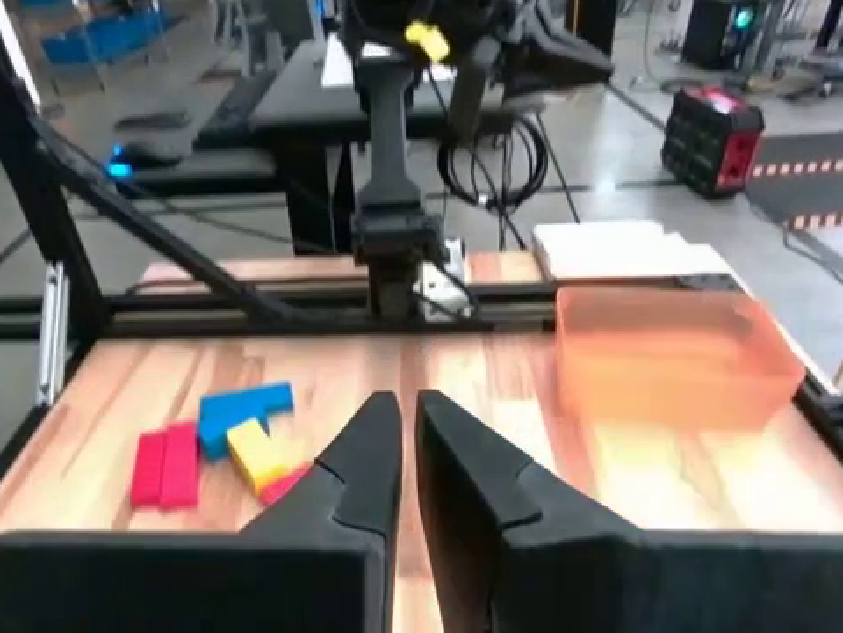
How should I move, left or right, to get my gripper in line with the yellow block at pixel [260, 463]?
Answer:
Confirmed: left.
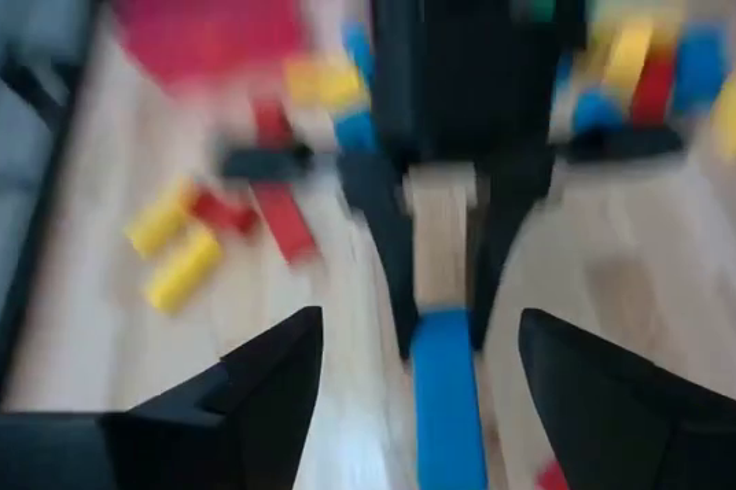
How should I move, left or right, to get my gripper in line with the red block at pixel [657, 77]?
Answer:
Confirmed: right.
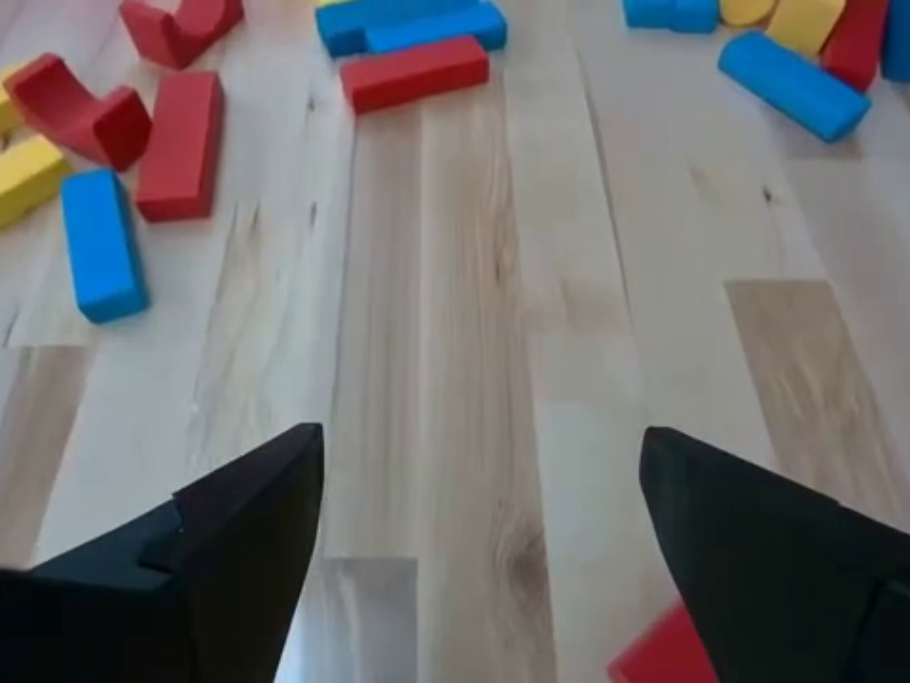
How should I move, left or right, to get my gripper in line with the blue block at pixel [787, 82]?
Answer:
Confirmed: right.
